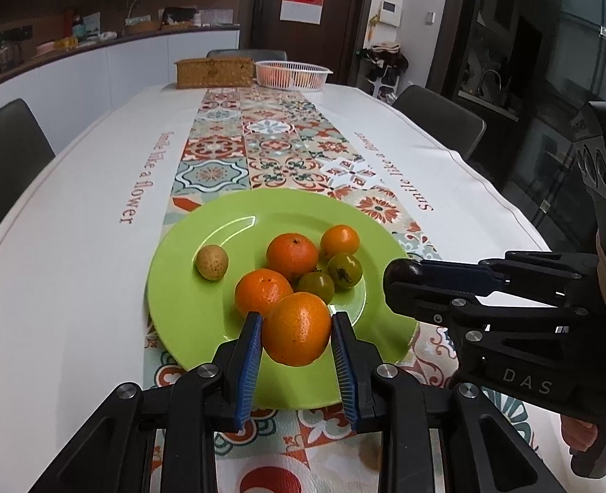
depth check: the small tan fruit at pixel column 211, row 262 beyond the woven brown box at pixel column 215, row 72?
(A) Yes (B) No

B

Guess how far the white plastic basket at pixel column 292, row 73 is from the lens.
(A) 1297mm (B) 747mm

B

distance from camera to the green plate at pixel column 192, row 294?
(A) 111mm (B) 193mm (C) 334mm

B

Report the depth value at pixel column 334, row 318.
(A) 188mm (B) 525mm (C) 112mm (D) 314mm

C

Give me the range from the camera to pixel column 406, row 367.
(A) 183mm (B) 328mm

A

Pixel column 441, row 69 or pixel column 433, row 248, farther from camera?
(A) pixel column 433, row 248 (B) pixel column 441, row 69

B

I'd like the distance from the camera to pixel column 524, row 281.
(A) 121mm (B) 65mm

A

